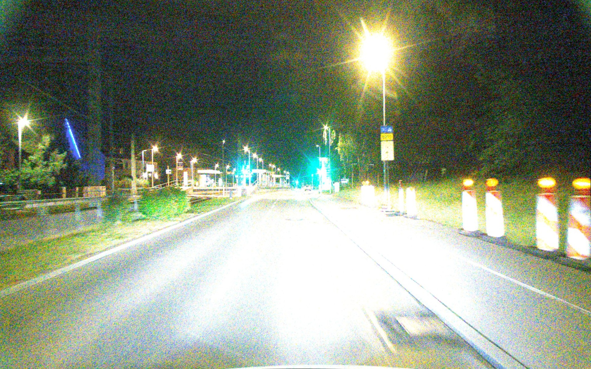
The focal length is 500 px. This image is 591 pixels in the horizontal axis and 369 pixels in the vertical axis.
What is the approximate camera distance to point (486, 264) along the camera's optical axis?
8954 millimetres

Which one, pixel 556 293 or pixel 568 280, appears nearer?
pixel 556 293

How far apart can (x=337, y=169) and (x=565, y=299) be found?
69.9 meters

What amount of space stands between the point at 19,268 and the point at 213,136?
130ft

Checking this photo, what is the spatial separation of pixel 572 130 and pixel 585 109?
945 mm

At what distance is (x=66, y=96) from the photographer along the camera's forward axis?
153 feet

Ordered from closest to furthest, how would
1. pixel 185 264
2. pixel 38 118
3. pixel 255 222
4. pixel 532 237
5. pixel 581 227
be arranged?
pixel 185 264 < pixel 581 227 < pixel 532 237 < pixel 255 222 < pixel 38 118

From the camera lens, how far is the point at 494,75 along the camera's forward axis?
968 inches

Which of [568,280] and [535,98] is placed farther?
[535,98]

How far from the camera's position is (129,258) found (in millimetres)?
10180

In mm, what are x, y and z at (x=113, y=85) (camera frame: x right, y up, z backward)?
(-5935, 2909, -15743)

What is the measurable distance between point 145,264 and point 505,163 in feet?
56.2

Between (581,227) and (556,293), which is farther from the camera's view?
(581,227)

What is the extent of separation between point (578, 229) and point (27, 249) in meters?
10.6

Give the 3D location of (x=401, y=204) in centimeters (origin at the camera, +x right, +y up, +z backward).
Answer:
(443, -93, -2168)

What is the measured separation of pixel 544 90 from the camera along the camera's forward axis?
20.6m

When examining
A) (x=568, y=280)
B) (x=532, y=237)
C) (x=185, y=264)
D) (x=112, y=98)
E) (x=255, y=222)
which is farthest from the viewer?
(x=255, y=222)

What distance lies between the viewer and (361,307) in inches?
253

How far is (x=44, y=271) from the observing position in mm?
8079

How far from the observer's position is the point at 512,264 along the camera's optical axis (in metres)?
9.04

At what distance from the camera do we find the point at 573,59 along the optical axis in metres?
22.4

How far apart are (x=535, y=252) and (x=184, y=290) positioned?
6775 mm

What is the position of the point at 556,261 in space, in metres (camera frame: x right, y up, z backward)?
(4.67, -1.39, -9.05)
